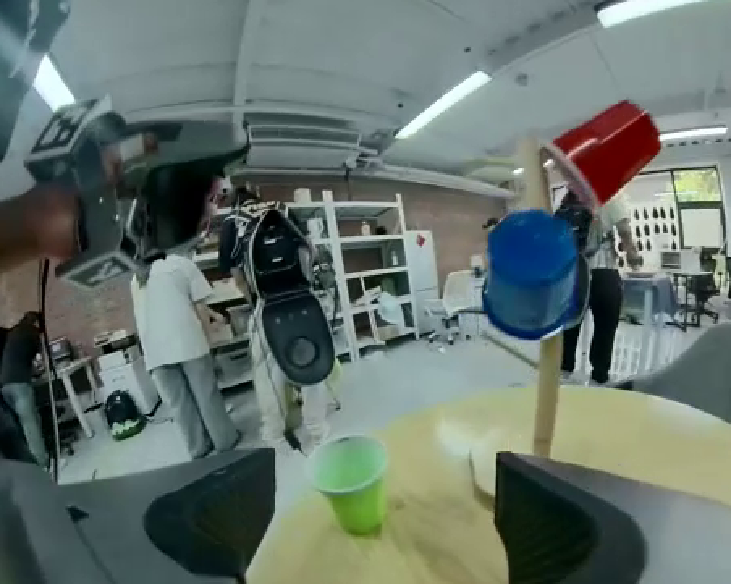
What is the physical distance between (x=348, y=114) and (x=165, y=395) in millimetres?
3153

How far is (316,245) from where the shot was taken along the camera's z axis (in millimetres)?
2830

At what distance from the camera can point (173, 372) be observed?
1253 millimetres

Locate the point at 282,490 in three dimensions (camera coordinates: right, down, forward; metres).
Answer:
(-0.447, 0.993, 0.972)

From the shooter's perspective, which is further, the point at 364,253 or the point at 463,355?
the point at 364,253

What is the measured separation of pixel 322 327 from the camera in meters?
1.205

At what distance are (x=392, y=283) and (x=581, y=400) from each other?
327.4 centimetres

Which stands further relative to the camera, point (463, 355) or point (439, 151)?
point (439, 151)

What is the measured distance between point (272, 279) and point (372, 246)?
2670 millimetres

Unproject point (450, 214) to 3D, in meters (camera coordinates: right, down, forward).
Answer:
(1.674, -1.593, 4.742)

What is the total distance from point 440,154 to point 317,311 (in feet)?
13.304

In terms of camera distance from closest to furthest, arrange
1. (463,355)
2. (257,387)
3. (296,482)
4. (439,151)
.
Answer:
(296,482), (257,387), (463,355), (439,151)

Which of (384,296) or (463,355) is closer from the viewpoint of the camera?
(463,355)

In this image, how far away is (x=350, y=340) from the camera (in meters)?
2.879

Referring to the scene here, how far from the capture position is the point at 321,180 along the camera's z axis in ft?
11.575

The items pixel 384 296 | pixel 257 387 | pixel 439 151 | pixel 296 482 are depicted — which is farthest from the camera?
pixel 439 151

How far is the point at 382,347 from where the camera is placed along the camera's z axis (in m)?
3.073

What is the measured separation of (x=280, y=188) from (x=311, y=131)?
0.900m

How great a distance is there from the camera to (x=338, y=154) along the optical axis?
10.277ft

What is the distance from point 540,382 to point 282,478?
55.67 inches

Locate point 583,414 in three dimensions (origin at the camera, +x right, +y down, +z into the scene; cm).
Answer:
(31.6, 16.7, 24.9)

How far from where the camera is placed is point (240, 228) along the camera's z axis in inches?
48.47

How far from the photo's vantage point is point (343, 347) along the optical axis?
2890 millimetres
